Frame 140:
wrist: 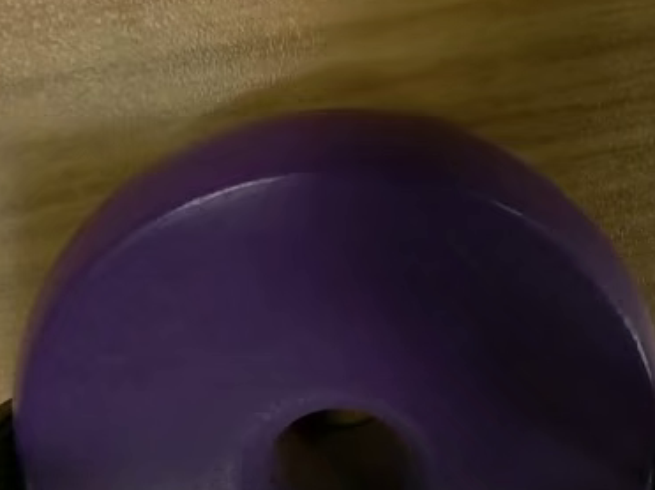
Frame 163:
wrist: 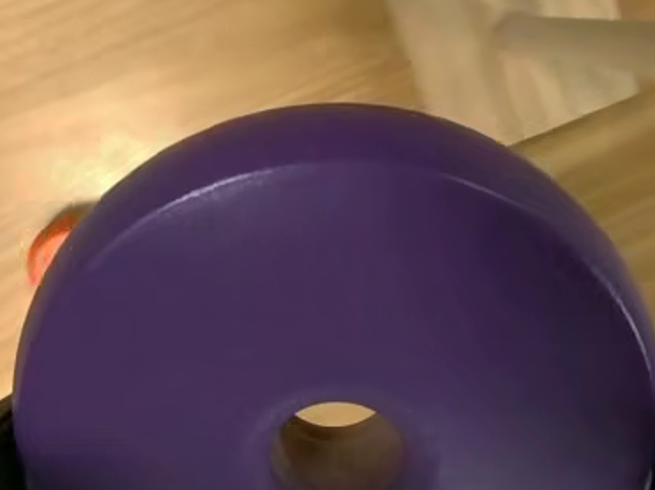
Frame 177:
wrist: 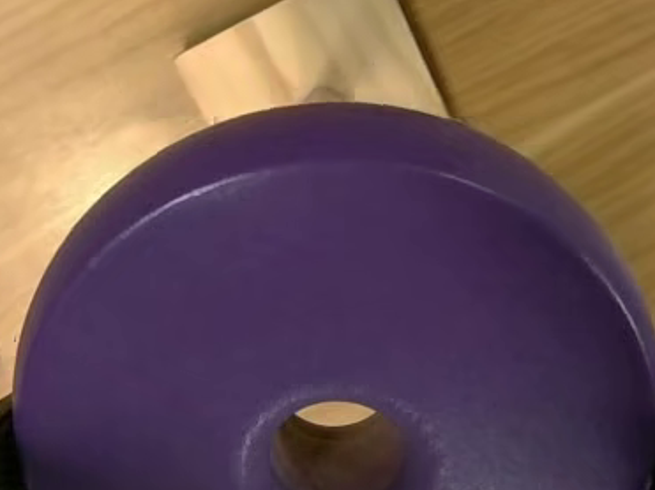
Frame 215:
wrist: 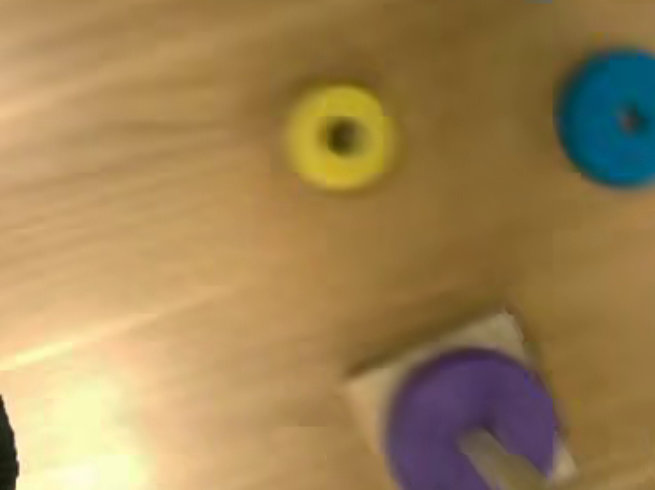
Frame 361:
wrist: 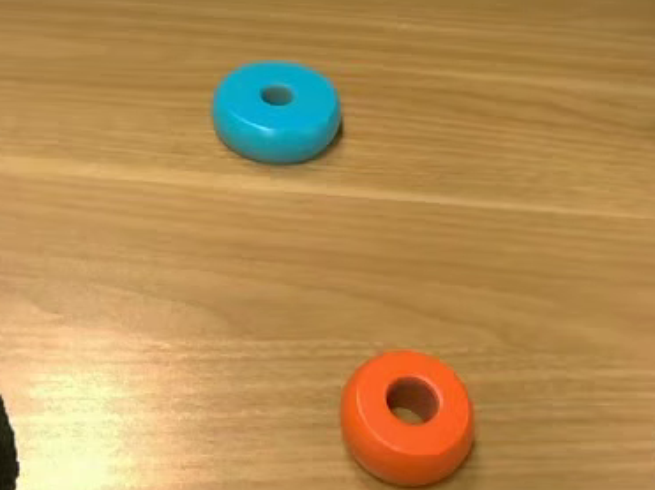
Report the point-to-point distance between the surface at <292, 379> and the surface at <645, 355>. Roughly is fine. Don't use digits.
fourteen centimetres
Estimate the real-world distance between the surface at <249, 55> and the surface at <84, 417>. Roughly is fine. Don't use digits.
twenty-three centimetres
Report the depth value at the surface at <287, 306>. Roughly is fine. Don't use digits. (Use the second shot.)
seven centimetres
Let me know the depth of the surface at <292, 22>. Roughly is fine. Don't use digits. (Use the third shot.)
twenty-five centimetres
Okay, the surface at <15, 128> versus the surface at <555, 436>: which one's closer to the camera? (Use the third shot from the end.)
the surface at <555, 436>
